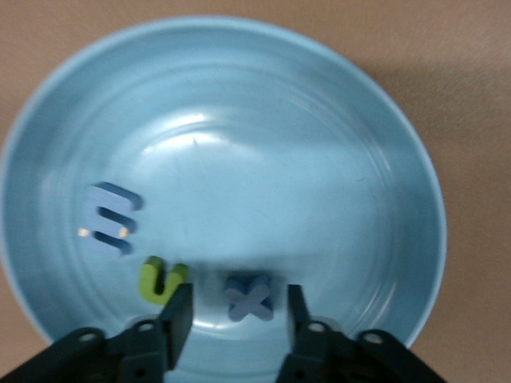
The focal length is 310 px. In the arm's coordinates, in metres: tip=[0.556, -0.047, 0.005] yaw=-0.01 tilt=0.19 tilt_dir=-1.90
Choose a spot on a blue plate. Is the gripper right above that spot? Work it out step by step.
Blue plate: pixel (383, 144)
Where the gripper would land: (238, 311)
Gap right in the picture ≈ 0.063 m
Gap up in the picture ≈ 0.090 m
Picture right, in the arm's axes = (cos(yaw), sin(yaw)) = (cos(-0.01), sin(-0.01)) = (1.000, -0.010)
Picture up, in the arm's axes = (-sin(yaw), cos(yaw)) = (0.010, 1.000)
Move = gap right · picture right + gap up · picture up = 0.063 · (1.000, -0.010) + 0.090 · (0.010, 1.000) = (0.064, 0.089) m
Target = tip + move = (0.556, -0.047) + (0.064, 0.089) = (0.620, 0.042) m
Length of the move = √(0.064² + 0.089²) = 0.110 m
Lined up (within 0.02 m)? 0.110 ≥ 0.02, so no
